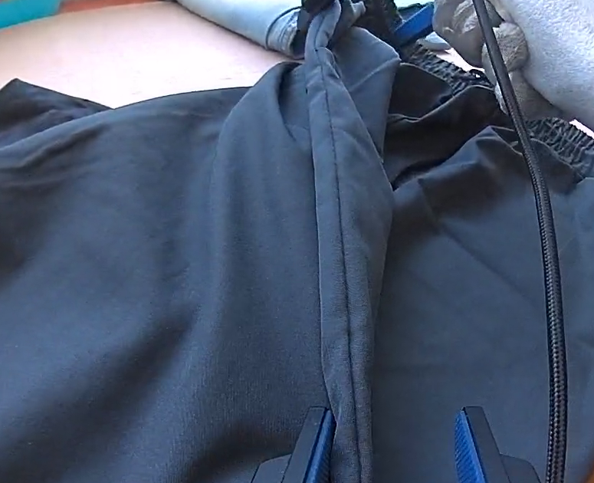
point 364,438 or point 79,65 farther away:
point 79,65
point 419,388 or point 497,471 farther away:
point 419,388
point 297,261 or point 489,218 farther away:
point 489,218
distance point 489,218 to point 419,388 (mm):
115
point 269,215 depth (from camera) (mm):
167
